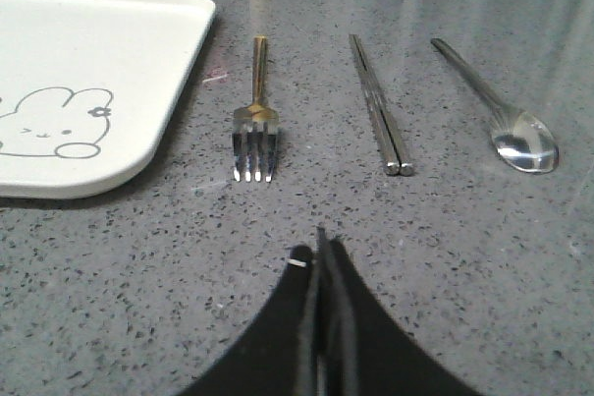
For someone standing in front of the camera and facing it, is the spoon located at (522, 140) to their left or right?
left
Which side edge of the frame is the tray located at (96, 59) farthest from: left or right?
right
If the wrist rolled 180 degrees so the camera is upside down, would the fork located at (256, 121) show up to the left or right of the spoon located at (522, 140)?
right
